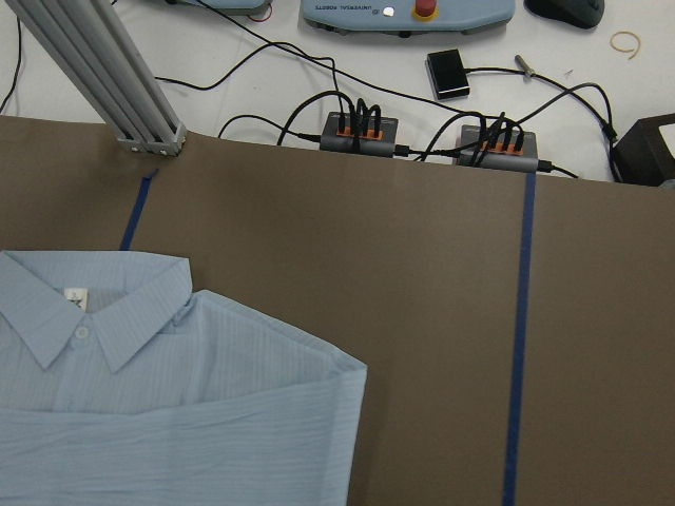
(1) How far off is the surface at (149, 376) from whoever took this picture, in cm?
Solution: 45.2
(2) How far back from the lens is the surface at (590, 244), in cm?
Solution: 47.7
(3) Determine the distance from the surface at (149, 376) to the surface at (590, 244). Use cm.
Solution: 44.0
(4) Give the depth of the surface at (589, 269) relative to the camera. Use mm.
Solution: 469
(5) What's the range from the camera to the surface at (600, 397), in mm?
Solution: 428
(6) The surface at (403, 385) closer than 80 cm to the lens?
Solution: yes
